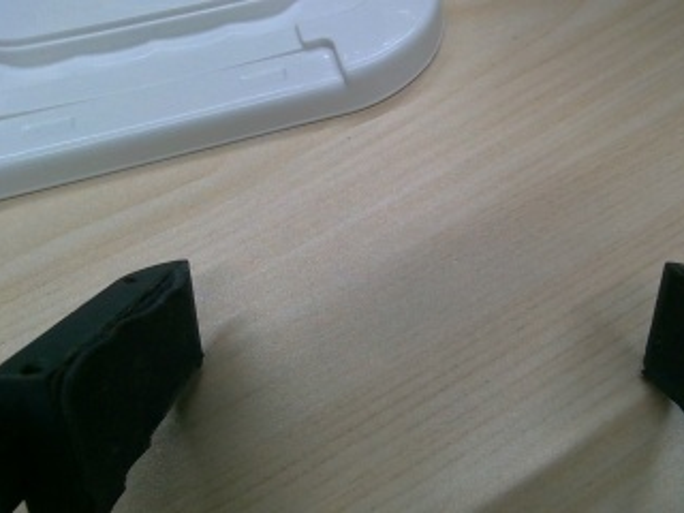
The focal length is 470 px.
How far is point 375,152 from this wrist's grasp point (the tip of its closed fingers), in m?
0.038

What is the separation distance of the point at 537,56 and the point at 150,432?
13.8cm

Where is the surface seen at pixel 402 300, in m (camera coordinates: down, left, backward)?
(0.010, -0.014, -0.105)

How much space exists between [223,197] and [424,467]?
0.259ft

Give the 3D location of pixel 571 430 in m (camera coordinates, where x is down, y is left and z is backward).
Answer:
(0.035, -0.047, -0.090)

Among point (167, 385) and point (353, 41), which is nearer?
point (167, 385)

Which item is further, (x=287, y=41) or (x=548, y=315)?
(x=287, y=41)

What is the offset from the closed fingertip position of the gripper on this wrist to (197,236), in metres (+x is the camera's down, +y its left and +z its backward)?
(-0.012, 0.054, -0.004)

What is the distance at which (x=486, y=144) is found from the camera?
12.2 cm

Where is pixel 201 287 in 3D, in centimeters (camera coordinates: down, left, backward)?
(0.7, 3.2, -11.0)

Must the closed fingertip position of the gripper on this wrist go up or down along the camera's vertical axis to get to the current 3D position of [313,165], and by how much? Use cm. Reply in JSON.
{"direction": "up", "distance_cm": 3.1}

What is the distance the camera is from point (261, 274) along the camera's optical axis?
11.1 centimetres

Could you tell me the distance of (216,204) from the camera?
0.120 metres

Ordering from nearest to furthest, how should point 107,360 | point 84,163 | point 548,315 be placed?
1. point 107,360
2. point 548,315
3. point 84,163

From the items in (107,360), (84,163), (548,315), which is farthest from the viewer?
(84,163)

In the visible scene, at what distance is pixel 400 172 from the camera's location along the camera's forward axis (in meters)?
0.120

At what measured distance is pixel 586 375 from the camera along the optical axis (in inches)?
3.71

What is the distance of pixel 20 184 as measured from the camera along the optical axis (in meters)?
0.122

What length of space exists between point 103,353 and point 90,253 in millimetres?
60

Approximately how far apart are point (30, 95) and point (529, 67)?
136 millimetres

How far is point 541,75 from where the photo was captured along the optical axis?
0.429ft

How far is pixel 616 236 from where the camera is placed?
107 mm

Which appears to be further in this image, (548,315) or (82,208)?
(82,208)

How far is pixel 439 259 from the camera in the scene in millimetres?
109

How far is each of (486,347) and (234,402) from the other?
0.055 m

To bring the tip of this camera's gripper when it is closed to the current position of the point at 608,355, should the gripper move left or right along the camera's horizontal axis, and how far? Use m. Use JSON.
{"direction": "right", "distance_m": 0.038}

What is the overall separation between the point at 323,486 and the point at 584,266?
0.075 m
